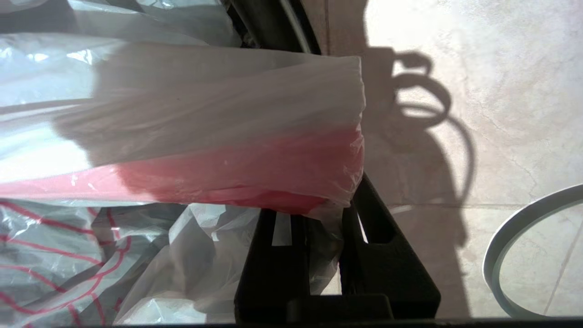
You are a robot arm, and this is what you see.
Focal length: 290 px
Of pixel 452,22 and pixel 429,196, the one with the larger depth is pixel 429,196.
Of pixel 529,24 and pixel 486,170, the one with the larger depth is pixel 486,170.
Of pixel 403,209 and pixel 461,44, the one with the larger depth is pixel 403,209.
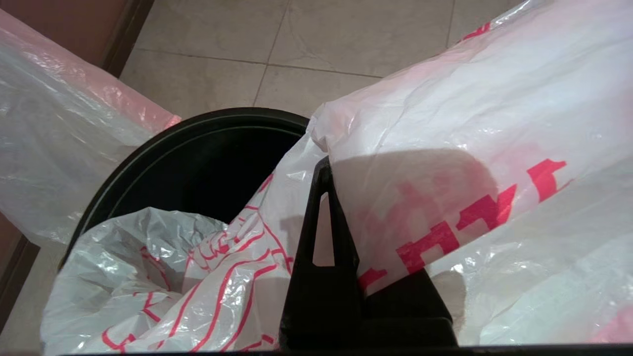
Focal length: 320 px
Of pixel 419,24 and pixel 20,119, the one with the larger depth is pixel 419,24.
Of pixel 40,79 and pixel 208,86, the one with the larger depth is pixel 208,86.
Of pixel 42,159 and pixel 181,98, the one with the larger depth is pixel 181,98.
